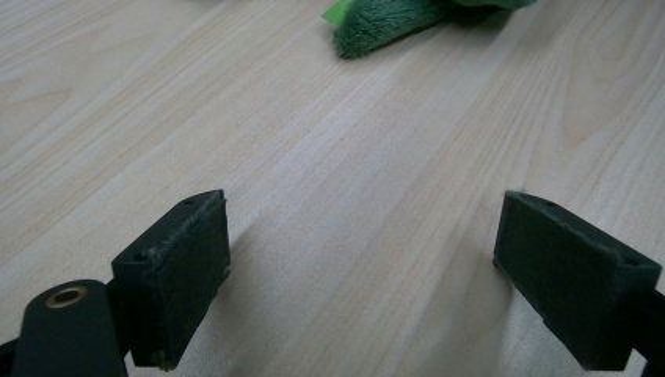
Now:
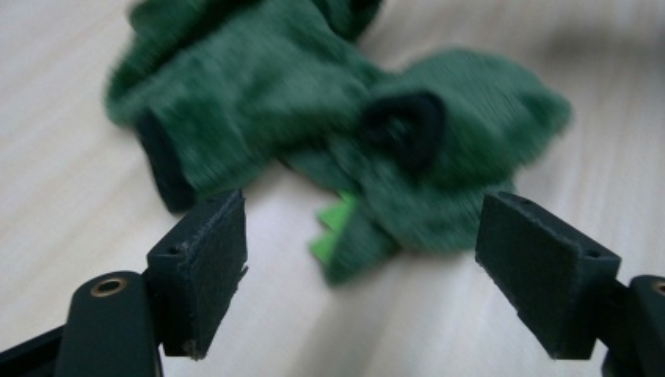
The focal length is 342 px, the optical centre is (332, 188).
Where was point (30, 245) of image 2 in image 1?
[30, 0]
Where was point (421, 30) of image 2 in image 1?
out of view
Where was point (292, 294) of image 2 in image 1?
[289, 65]
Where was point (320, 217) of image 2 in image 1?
[332, 7]
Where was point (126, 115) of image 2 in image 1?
out of view
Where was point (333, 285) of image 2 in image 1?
[335, 62]
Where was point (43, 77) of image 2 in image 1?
out of view
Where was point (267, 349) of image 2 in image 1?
[252, 104]
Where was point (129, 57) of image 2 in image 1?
out of view
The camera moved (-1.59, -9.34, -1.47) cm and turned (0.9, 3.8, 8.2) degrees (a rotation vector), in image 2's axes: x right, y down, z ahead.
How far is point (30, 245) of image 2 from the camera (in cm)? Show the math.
In image 1: (30, 0)
Lens distortion: small
With the camera's turn undone = (30, 0) rotated by (-0.9, -3.8, -8.2) degrees = (-36, 44)
Shift in y = 44 - 245 = -201 px
Pixels from centre = 44 - 188 = -144 px
Depth = (focal length * move down - pixels from centre * move ahead) / shift = (342 * (-9.34) - (-144) * (-1.47)) / (-201) = (-3194.28 - 211.68) / (-201) = -3405.96 / (-201) = 16.9 cm
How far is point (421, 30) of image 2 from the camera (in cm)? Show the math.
In image 1: out of view, so can't triangulate
Depth by eye ~ 24.5 cm
